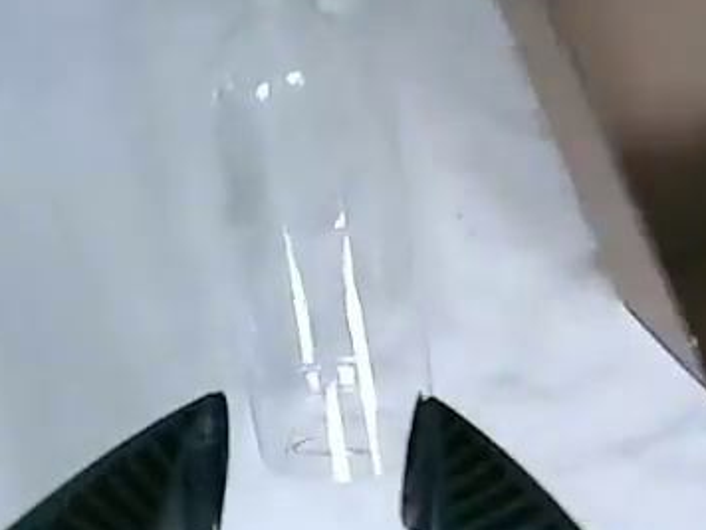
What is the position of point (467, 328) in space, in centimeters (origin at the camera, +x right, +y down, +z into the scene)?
(2.8, 1.6, 22.4)

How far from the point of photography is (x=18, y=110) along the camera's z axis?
199 millimetres

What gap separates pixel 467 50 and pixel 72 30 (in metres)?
0.087

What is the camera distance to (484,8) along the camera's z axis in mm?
203

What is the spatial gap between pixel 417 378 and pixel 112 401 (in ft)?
0.255

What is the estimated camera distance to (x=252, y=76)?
20.2 centimetres

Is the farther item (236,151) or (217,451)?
(236,151)

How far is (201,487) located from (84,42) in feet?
0.375

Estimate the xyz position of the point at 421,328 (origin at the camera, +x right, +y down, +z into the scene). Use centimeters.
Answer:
(1.7, 1.6, 22.2)

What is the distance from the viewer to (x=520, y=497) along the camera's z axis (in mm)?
112

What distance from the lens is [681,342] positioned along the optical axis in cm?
18.4

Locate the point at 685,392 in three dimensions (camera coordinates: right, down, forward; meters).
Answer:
(0.085, 0.033, 0.235)

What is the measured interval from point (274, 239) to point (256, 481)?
0.068 meters

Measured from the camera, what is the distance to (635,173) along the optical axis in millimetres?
214

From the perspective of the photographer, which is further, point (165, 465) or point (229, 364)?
point (229, 364)

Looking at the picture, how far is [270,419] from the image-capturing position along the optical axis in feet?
0.743

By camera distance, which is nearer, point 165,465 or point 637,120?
point 165,465

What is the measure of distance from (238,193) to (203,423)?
8.9cm

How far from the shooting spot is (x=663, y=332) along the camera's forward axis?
0.641ft

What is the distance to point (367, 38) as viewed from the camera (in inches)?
7.95

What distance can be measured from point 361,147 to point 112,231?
6.2 cm
